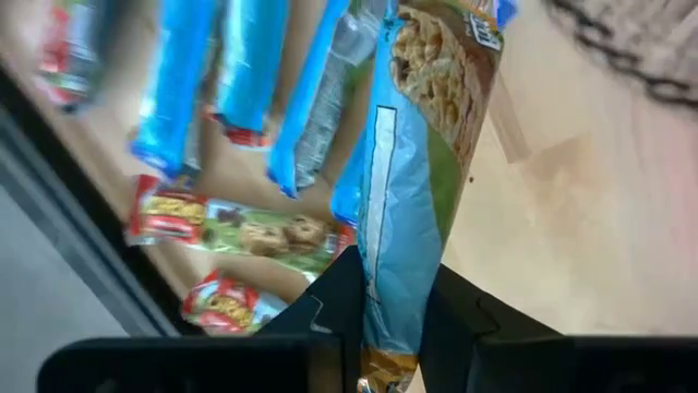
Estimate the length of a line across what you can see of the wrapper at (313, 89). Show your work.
True size ≈ 2.4 cm
Edges: (296, 83), (345, 101)
Size in the image = √((345 - 296)² + (101 - 83)²) = 52 px
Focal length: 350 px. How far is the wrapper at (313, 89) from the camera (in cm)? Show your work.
Distance = focal length · true size / size in the image = 350 · 2.4 / 52 = 16.2 cm
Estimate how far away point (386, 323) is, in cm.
7.8
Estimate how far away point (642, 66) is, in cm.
16.0
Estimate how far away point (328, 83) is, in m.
0.159
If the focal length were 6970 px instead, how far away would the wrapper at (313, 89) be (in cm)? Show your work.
Distance = focal length · true size / size in the image = 6970 · 2.4 / 52 = 321.7 cm
